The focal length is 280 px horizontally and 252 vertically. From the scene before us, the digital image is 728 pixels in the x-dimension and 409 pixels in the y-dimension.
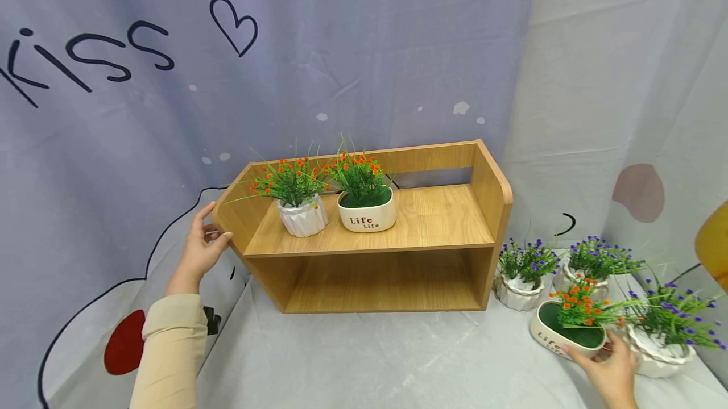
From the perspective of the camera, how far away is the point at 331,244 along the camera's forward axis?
54.6cm

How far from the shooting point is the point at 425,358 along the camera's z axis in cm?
58.4

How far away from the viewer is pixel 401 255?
819mm

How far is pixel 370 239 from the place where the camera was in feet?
1.77

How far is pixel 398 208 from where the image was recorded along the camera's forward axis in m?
0.60

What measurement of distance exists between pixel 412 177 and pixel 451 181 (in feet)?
0.30

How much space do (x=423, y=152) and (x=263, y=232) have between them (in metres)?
0.39

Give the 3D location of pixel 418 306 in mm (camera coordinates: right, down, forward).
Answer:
(122, 270, 678)

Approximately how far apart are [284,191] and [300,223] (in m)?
0.08

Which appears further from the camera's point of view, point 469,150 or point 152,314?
point 469,150

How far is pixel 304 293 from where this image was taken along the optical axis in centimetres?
75.6

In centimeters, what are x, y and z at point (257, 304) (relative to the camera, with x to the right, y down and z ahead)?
(-30.3, 30.0, 76.4)

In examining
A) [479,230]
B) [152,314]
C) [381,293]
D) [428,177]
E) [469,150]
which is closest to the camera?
[152,314]

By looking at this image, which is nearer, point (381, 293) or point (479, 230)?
point (479, 230)

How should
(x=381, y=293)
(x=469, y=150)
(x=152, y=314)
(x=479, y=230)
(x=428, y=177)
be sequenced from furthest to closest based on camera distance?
(x=381, y=293) → (x=428, y=177) → (x=469, y=150) → (x=479, y=230) → (x=152, y=314)

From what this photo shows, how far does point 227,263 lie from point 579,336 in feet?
2.74

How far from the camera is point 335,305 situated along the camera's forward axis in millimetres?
716

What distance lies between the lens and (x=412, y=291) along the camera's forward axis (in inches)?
28.12

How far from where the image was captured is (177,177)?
618mm

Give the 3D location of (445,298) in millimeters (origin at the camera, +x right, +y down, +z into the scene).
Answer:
(190, 252, 685)

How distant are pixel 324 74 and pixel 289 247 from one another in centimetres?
36.9

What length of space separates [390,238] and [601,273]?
17.65 inches
